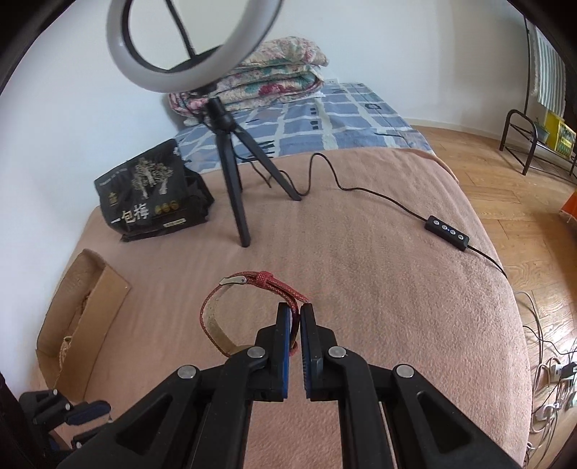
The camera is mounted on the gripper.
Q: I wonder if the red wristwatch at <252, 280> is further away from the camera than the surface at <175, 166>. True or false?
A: false
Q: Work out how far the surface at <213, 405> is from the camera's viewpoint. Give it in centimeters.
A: 5 centimeters
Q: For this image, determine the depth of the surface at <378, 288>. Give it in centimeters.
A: 23 centimeters
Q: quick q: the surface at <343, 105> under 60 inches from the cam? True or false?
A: true
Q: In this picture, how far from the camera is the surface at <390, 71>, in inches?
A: 38 inches
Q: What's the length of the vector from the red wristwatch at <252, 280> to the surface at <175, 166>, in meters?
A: 0.28 meters
